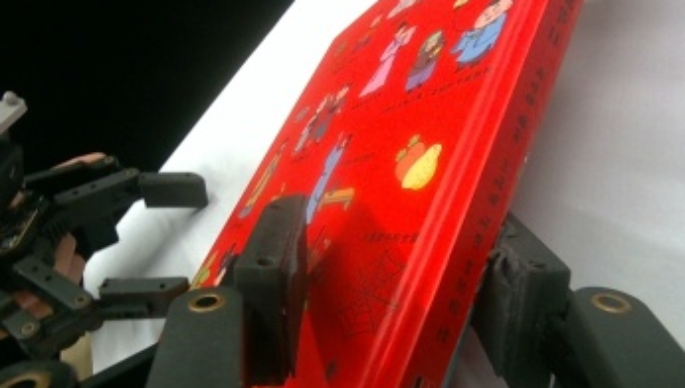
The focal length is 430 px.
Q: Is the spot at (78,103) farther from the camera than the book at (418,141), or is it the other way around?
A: The spot at (78,103).
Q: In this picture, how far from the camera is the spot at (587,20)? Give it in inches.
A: About 6.2 inches.
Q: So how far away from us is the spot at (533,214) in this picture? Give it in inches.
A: About 5.0 inches.
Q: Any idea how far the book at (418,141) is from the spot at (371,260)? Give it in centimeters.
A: About 2.9 centimeters.
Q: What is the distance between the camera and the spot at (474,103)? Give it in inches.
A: About 3.3 inches.
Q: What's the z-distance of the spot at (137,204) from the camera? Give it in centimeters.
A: About 36.6 centimeters.
